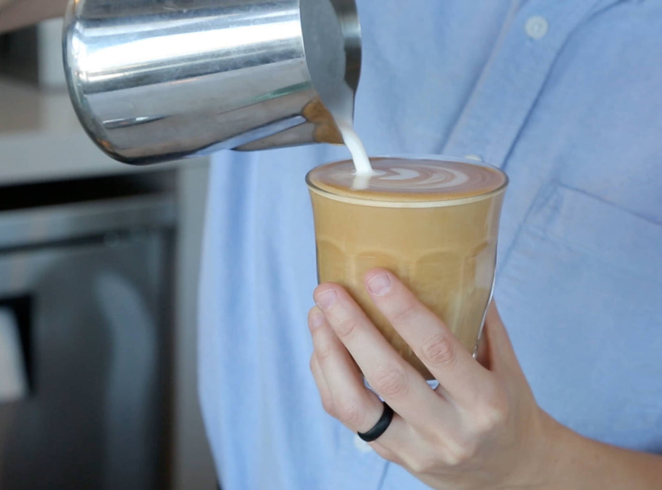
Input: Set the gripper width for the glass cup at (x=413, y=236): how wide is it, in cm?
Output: 9.2
